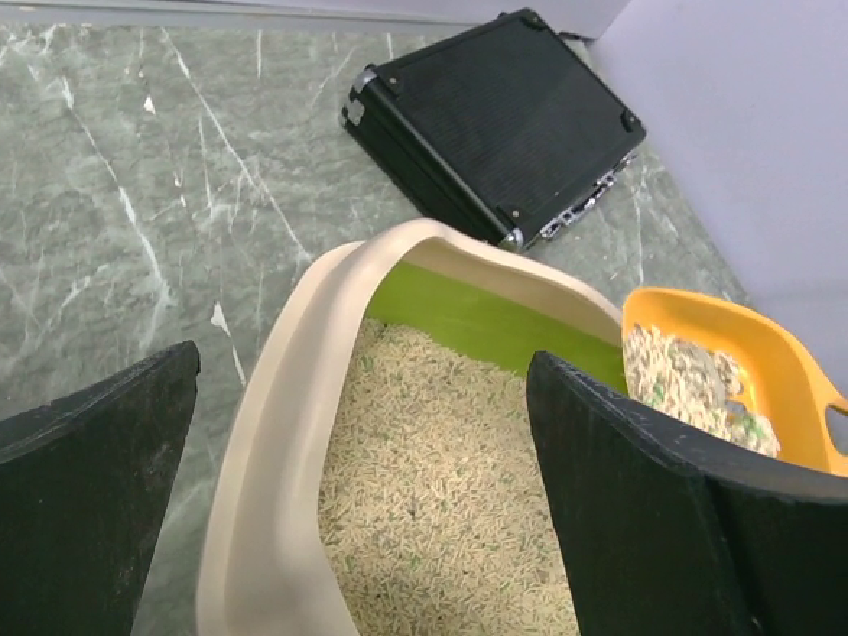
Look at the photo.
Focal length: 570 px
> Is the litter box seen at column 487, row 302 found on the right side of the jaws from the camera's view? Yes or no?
Yes
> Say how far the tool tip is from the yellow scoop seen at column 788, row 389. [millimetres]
223 mm
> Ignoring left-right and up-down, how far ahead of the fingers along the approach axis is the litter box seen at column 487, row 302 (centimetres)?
16.5 cm
